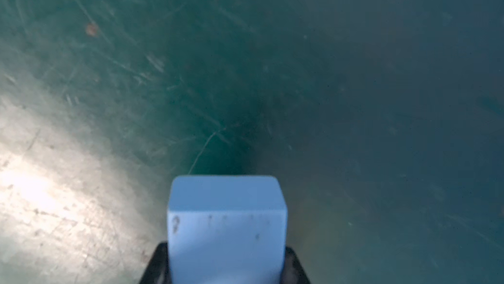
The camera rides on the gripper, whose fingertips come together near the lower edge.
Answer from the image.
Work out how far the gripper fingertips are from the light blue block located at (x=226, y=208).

2.9 cm, roughly.

